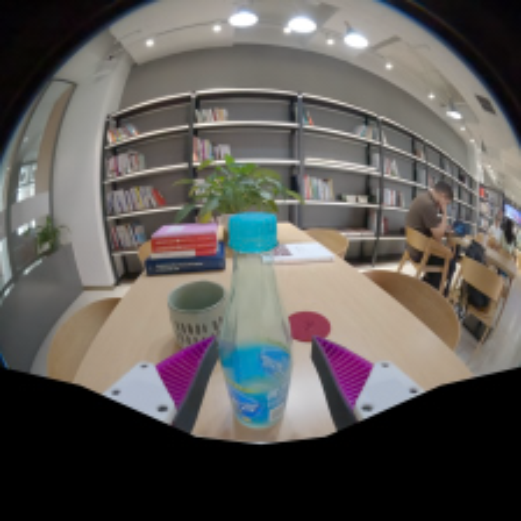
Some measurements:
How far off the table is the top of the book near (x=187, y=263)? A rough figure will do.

about 45 mm

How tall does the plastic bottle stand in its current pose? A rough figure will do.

about 230 mm

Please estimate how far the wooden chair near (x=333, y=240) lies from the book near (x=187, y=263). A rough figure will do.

about 839 mm

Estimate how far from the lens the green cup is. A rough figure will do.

about 358 mm

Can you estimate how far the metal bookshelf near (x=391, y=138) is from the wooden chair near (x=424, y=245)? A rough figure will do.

about 1969 mm

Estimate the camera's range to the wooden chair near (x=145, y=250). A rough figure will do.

about 897 mm

